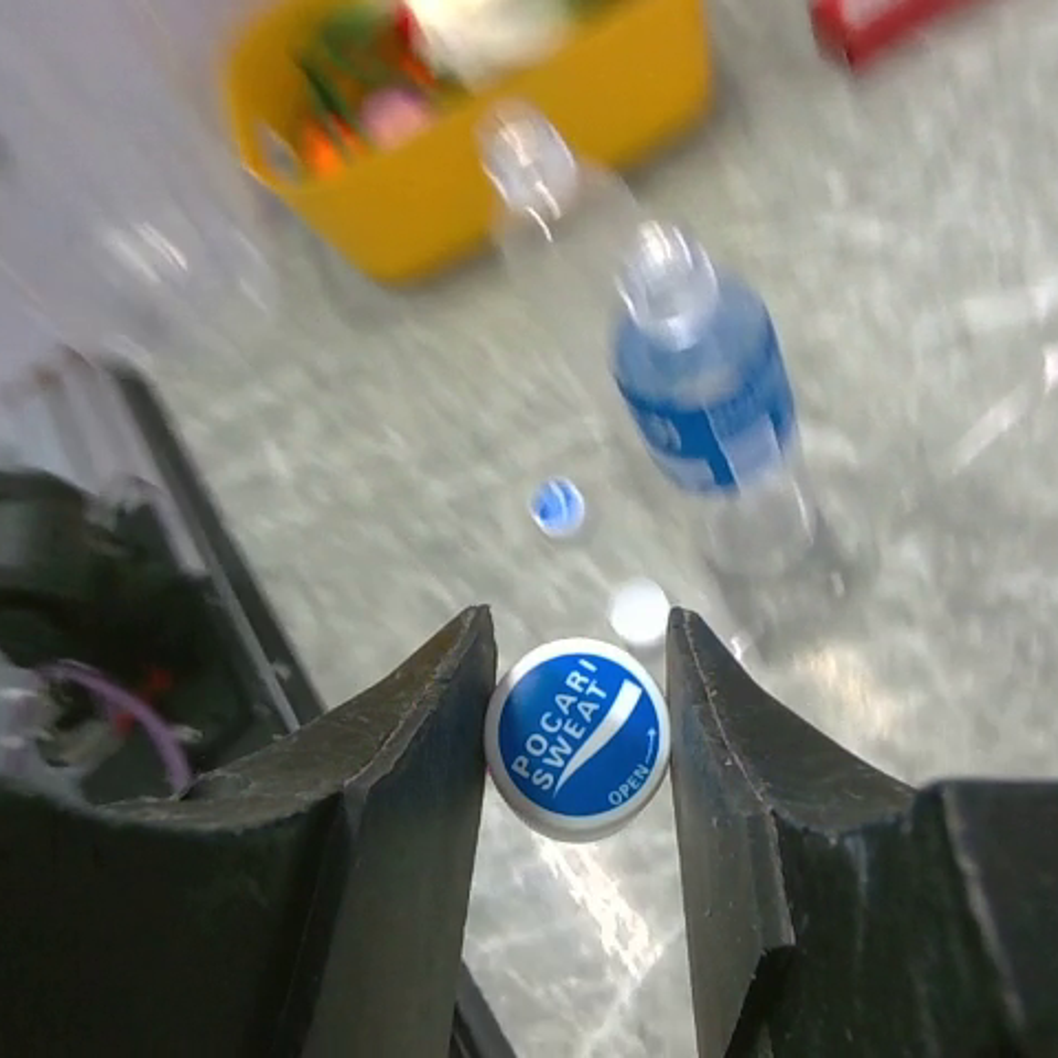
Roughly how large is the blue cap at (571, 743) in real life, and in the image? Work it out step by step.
Physical span ≈ 2.8 cm
Opposite edges: (510, 805), (644, 671)
Span in the image = √((644 − 510)² + (805 − 671)²) = 190 px
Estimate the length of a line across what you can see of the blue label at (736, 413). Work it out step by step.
Physical span ≈ 5.7 cm
Opposite edges: (649, 446), (789, 394)
Span in the image = √((789 − 649)² + (446 − 394)²) = 149 px
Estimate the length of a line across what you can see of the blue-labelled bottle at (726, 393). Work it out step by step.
Physical span ≈ 5.8 cm
Opposite edges: (637, 424), (786, 374)
Span in the image = √((786 − 637)² + (424 − 374)²) = 157 px
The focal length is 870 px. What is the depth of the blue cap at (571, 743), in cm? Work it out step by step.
Distance from the camera = focal length × physical span ÷ span in the image = 870 × 2.8 ÷ 190 = 12.8 cm
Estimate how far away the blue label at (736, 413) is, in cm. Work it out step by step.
Distance from the camera = focal length × physical span ÷ span in the image = 870 × 5.7 ÷ 149 = 33.3 cm
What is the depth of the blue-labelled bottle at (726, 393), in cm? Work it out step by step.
Distance from the camera = focal length × physical span ÷ span in the image = 870 × 5.8 ÷ 157 = 32.1 cm
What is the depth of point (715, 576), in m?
0.449
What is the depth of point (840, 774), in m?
0.078
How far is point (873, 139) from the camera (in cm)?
53.4
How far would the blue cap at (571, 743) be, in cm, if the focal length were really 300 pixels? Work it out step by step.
Distance from the camera = focal length × physical span ÷ span in the image = 300 × 2.8 ÷ 190 = 4.4 cm
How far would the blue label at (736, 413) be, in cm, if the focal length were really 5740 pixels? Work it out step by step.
Distance from the camera = focal length × physical span ÷ span in the image = 5740 × 5.7 ÷ 149 = 219.6 cm
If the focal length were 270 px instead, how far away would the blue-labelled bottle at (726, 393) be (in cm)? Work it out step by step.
Distance from the camera = focal length × physical span ÷ span in the image = 270 × 5.8 ÷ 157 = 10.0 cm
